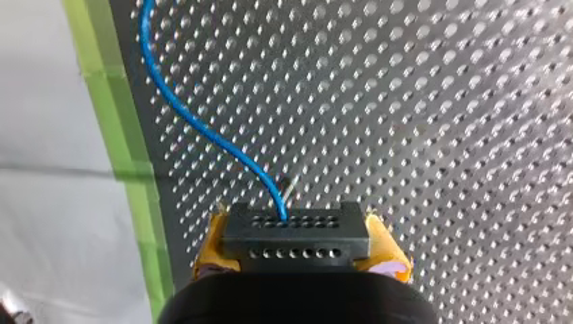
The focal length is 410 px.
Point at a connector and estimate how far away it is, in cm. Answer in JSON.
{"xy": [297, 234], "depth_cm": 11.1}
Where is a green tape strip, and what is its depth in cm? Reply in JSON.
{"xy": [127, 135], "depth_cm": 43.0}
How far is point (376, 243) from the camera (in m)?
0.12
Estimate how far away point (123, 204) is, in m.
0.48
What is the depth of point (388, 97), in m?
0.34
